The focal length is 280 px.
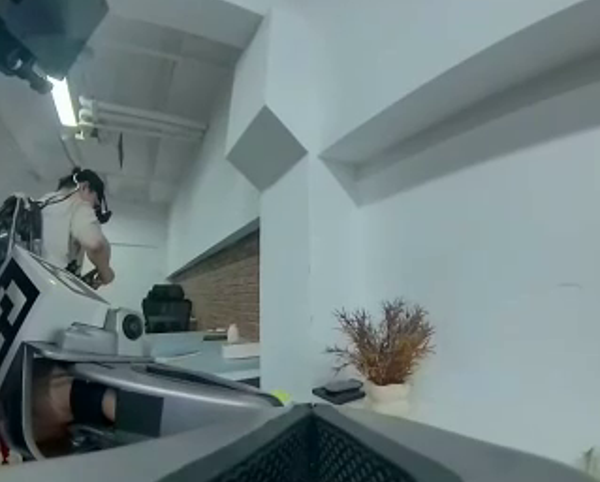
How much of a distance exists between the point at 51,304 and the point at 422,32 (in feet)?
2.711

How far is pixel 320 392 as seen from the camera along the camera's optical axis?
0.714 metres

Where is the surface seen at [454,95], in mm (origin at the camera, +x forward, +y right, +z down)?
(594, 360, -354)

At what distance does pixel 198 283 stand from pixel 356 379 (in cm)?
291.1

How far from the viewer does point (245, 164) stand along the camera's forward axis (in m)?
1.183

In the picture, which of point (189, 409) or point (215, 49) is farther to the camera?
point (215, 49)

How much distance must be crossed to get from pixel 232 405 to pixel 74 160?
5.314 m

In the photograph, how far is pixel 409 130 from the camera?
0.765 metres

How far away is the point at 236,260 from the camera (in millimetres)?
2210

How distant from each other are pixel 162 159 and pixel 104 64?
177.7 cm

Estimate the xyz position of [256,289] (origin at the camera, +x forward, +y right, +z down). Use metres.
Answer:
(1.828, -0.285, 0.311)

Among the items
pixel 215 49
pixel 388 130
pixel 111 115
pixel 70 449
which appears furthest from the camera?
pixel 111 115

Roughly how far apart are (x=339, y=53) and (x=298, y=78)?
169mm

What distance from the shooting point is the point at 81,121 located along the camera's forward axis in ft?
10.361

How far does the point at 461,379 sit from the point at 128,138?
445.4 centimetres

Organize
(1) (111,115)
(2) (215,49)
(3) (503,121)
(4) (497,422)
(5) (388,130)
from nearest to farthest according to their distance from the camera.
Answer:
1. (4) (497,422)
2. (3) (503,121)
3. (5) (388,130)
4. (2) (215,49)
5. (1) (111,115)

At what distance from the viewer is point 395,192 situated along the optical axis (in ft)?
2.725

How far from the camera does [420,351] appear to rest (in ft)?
1.860

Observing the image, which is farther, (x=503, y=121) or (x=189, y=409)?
(x=503, y=121)

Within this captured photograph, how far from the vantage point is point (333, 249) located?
2.924 feet

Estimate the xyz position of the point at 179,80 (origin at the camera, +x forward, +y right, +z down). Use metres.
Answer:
(2.794, -1.295, -1.755)

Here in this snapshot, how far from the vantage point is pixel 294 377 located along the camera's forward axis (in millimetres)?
850
